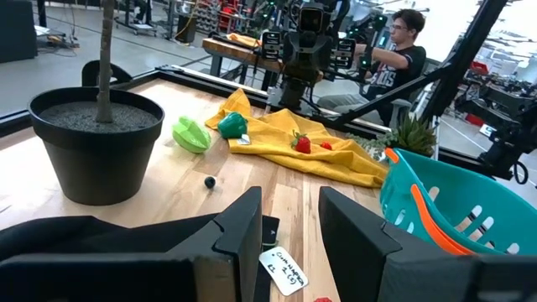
How far are the gripper fingertips from the black cloth at <77, 234> (centimetres)? Digits only.
22.2
